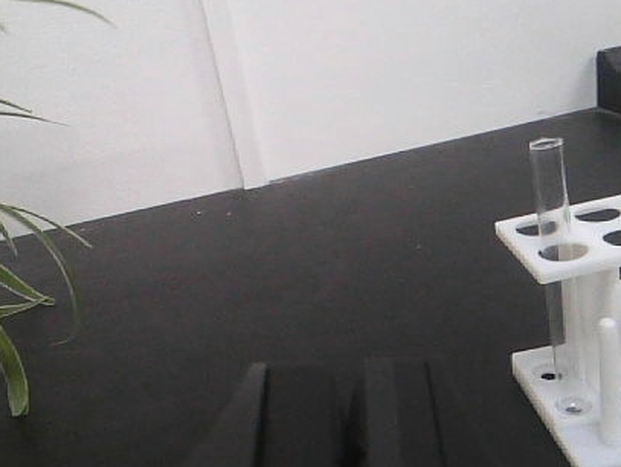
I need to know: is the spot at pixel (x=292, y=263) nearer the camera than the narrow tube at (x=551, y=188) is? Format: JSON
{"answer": false}
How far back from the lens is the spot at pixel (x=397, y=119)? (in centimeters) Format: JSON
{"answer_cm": 87.7}
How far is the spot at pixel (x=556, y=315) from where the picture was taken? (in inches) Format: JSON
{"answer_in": 15.0}
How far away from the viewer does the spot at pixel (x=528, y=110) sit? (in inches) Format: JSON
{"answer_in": 35.6}
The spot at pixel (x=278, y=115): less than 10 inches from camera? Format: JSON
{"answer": false}
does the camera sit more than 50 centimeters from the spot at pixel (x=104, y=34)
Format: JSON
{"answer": true}
